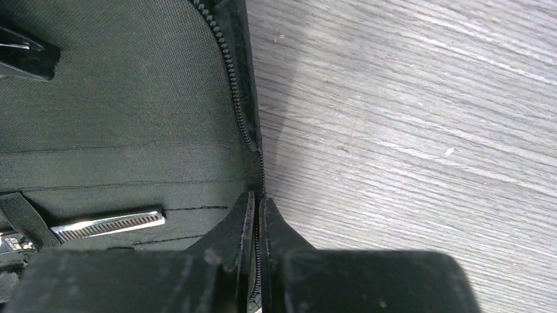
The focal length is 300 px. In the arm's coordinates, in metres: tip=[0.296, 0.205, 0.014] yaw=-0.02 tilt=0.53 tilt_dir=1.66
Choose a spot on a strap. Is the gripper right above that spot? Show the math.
Strap: at (24, 219)
Going straight down, the gripper lands at: (257, 201)
Offset right in the picture ~ -0.122 m
Offset up in the picture ~ -0.011 m
Picture right, in the arm's axes = (cos(yaw), sin(yaw)) = (cos(-0.02), sin(-0.02)) = (1.000, -0.020)
Picture up, in the arm's axes = (-sin(yaw), cos(yaw)) = (0.020, 1.000)
Move = offset right * picture right + offset up * picture up = -0.122 * (1.000, -0.020) + (-0.011) * (0.020, 1.000) = (-0.122, -0.009) m
Goal = tip + move = (0.296, 0.205) + (-0.122, -0.009) = (0.174, 0.196) m
Distance to move = sqrt((-0.122)**2 + (-0.009)**2) = 0.122 m
Lined up (within 0.02 m)? 0.122 >= 0.02, so no
